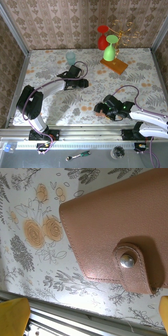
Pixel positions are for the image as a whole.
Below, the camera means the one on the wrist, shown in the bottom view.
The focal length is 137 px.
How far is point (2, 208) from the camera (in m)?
0.197
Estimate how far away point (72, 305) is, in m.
0.192
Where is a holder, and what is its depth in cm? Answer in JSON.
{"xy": [137, 227], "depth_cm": 8.5}
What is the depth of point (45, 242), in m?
0.172
